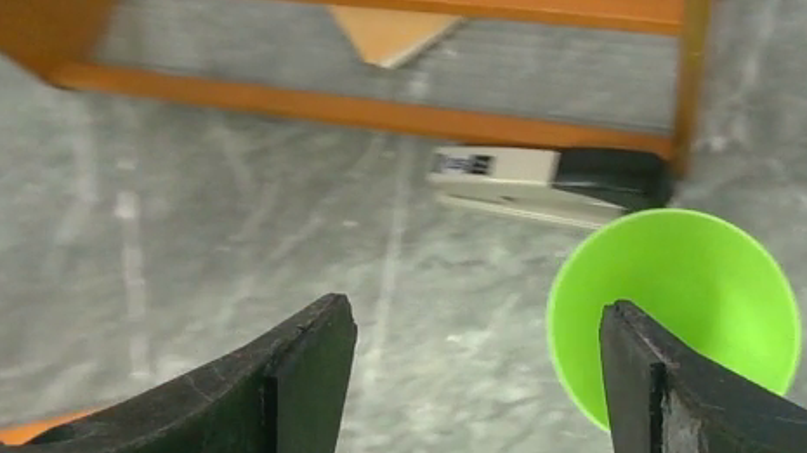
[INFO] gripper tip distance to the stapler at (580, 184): 9.2 inches
